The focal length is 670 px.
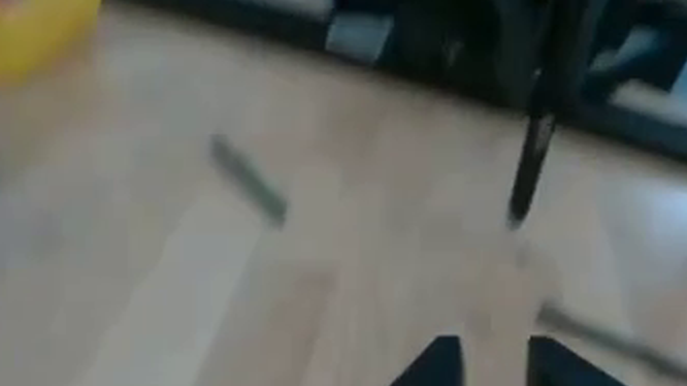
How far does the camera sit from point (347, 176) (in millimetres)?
474

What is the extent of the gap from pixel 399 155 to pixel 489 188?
0.240ft

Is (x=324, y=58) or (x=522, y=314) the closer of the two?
(x=522, y=314)

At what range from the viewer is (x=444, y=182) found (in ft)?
1.611

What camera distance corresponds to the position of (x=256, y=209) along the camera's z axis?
0.422 meters

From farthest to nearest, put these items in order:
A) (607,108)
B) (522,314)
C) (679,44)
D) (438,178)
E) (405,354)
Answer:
(607,108)
(438,178)
(522,314)
(405,354)
(679,44)

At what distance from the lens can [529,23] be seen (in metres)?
0.242

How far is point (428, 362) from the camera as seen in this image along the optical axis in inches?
3.62

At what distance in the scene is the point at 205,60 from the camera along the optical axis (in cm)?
57.7

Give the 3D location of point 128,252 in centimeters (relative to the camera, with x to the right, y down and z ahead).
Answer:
(-11.2, 3.2, 36.9)

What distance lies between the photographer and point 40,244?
1.193ft

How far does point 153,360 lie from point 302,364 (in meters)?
0.067

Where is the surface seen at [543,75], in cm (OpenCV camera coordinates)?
(7.1, -4.1, 23.3)

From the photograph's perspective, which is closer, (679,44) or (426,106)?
(679,44)

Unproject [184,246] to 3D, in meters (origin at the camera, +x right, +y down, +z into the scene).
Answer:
(-0.086, 0.030, 0.382)

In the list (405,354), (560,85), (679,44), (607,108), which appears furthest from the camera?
(607,108)

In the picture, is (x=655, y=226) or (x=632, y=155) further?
(x=632, y=155)

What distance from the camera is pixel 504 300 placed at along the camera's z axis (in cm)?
39.3

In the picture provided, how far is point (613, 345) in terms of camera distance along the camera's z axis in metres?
0.376

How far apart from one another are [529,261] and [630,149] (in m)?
0.245

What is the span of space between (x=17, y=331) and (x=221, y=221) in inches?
4.96

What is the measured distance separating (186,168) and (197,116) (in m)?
0.066

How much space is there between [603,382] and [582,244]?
404 millimetres
